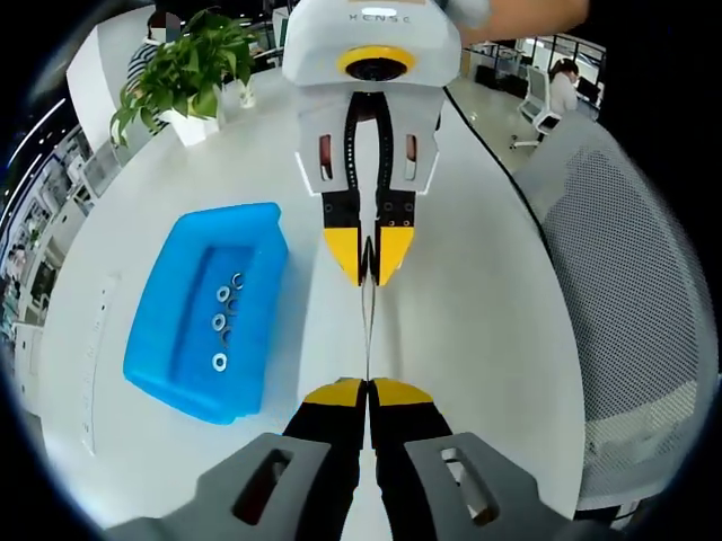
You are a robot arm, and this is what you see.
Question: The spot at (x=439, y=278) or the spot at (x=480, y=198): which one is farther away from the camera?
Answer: spot at (x=480, y=198)

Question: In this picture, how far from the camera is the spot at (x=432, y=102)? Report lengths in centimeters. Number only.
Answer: 10.3

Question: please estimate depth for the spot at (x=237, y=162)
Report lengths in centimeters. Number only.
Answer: 32.2

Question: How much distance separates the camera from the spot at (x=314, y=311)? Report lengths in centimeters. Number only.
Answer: 18.3

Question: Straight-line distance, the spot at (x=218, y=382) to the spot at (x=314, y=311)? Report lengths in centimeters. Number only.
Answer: 10.1

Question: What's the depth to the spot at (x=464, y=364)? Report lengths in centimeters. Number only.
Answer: 15.6

